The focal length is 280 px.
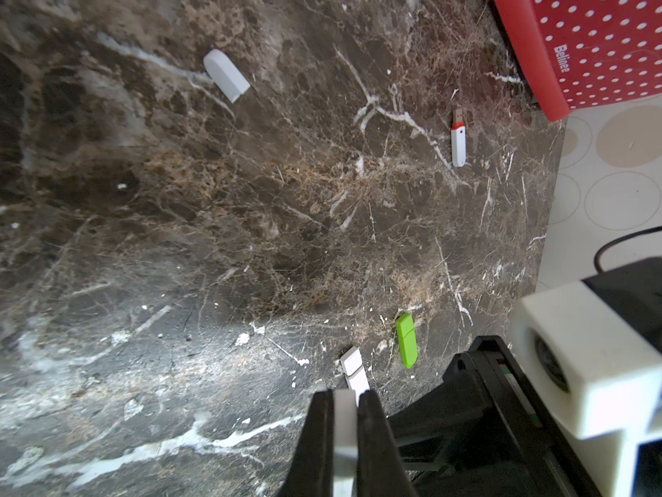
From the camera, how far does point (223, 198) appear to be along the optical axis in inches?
6.49

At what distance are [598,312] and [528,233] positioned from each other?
495 mm

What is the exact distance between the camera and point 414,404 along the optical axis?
13.6 cm

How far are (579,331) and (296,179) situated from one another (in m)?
0.163

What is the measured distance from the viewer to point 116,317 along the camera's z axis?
0.469ft

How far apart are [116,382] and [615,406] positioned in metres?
0.202

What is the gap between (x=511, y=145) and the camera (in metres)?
0.388

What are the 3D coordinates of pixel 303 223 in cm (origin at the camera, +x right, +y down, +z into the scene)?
(-1.9, -1.7, 19.9)

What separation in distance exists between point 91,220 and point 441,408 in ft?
0.600

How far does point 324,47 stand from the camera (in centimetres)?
18.9

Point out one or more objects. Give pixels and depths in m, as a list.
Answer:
- lime-green drive (406, 340): 0.285 m
- capped white drive (353, 367): 0.243 m
- red-collared white drive (458, 140): 0.289 m
- loose white cap (226, 75): 0.142 m

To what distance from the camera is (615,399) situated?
0.221 feet

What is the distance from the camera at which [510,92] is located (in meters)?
0.361

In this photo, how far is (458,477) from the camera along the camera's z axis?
0.110 metres

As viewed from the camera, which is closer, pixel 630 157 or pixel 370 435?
pixel 370 435

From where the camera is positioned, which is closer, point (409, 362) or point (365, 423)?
point (365, 423)

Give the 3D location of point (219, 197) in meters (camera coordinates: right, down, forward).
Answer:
(-0.064, -0.027, 0.164)

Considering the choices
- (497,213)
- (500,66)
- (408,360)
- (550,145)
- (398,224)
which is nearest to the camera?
(398,224)
